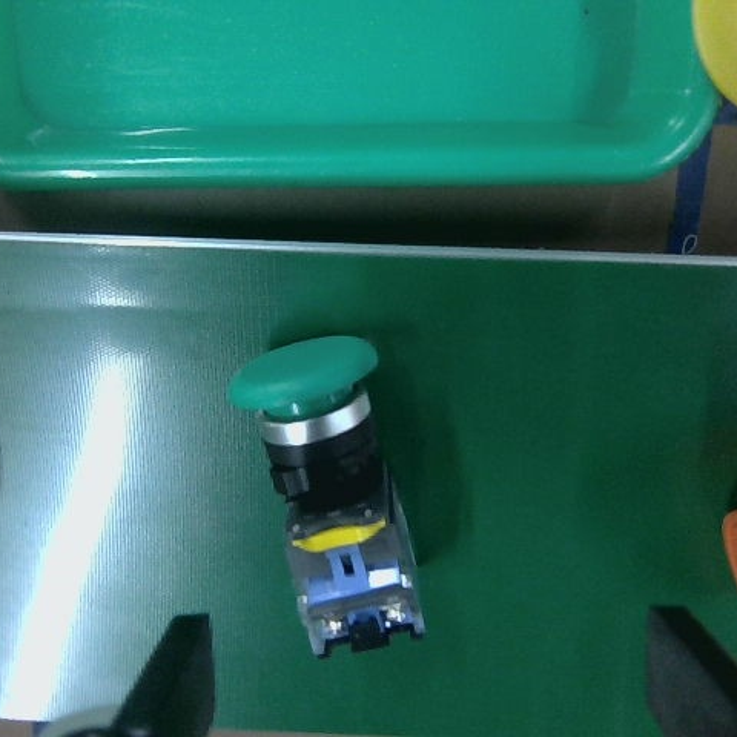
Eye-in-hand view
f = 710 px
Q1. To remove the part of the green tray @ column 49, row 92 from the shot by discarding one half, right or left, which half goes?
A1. left

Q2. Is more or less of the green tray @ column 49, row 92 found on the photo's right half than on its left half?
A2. less

